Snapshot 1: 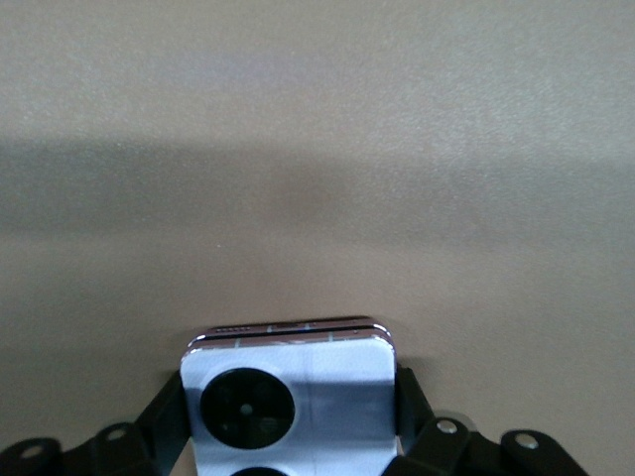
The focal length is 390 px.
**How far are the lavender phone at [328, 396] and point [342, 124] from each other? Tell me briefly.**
About 90mm.

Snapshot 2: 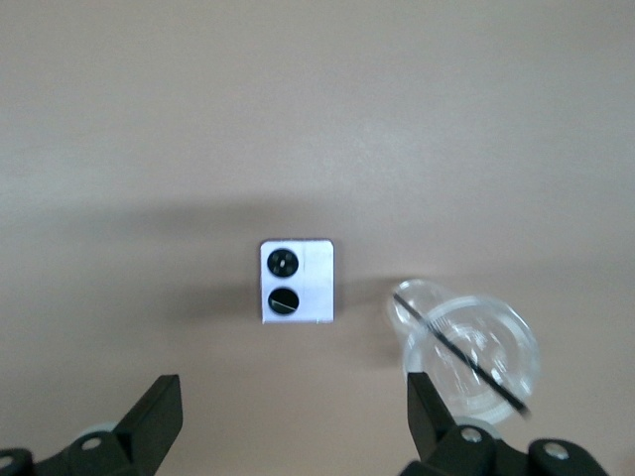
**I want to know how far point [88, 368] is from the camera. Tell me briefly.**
Its depth is about 407mm.

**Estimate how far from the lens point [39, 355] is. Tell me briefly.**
403mm from the camera.

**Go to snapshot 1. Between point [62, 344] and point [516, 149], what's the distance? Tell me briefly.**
I get 175mm.

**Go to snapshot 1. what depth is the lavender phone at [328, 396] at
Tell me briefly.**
128mm.

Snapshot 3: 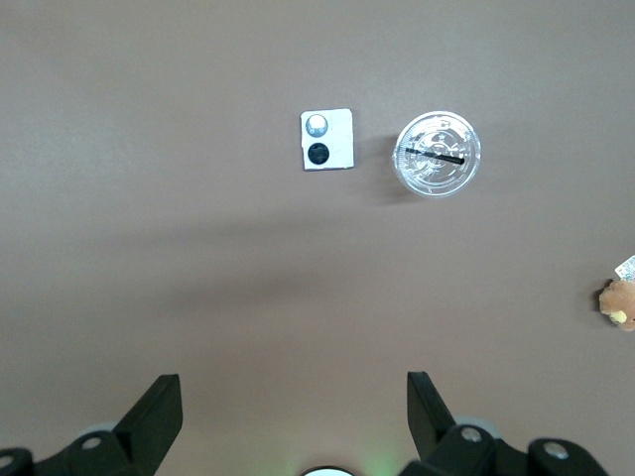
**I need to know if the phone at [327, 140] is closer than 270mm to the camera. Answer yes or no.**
No

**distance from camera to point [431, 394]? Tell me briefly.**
That's 128mm.

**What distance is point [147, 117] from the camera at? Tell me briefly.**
That's 577mm.

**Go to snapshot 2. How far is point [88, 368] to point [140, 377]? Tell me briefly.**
About 55mm.

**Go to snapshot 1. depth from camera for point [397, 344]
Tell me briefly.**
Roughly 143mm.

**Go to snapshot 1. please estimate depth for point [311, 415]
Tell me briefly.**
It's roughly 129mm from the lens.

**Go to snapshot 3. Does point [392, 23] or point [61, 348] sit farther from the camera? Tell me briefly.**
I think point [61, 348].

